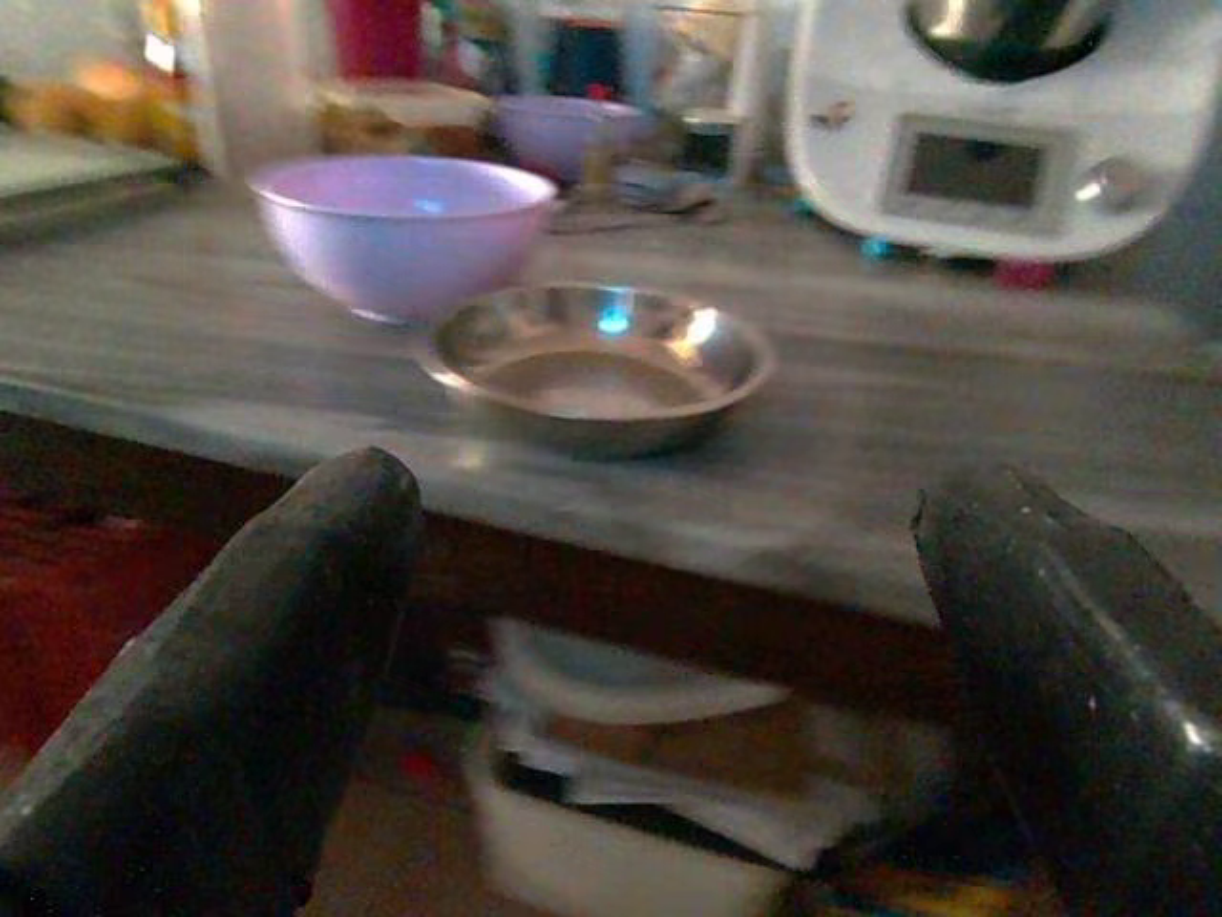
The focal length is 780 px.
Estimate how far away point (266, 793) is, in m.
0.062
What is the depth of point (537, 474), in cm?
28.5
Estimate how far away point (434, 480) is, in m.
0.280
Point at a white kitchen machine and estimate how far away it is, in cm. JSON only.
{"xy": [990, 128], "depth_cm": 55.7}
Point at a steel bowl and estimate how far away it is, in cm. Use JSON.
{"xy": [596, 371], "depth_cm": 34.6}
